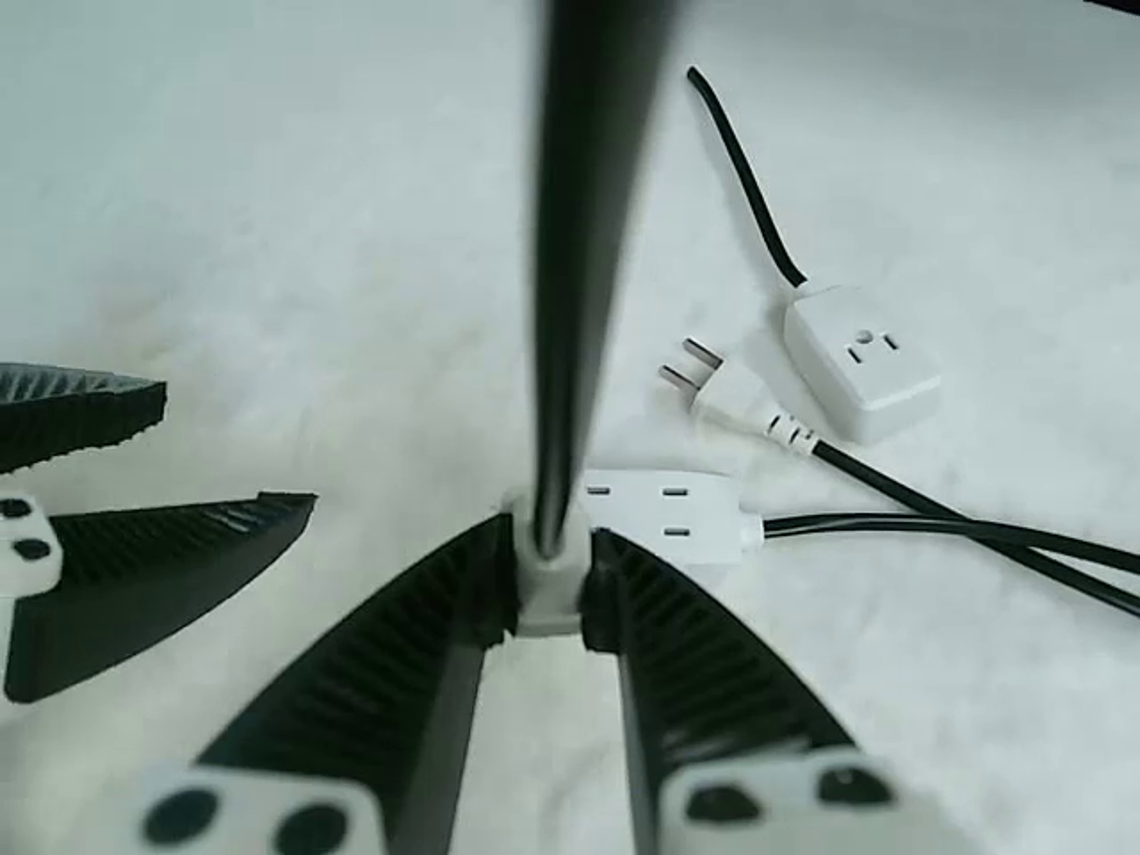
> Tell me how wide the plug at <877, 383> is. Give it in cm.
3.1
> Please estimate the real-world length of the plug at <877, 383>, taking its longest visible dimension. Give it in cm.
4.9
